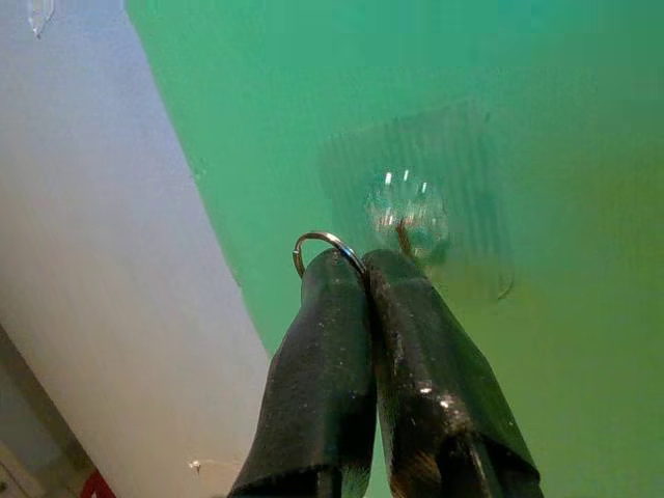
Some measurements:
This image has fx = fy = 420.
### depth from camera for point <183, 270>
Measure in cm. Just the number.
22.8

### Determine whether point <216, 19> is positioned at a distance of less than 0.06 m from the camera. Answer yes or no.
no

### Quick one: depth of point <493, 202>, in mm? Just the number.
103

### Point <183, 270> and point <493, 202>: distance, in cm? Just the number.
17.6

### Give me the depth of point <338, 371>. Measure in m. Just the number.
0.061

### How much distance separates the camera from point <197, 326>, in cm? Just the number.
25.1

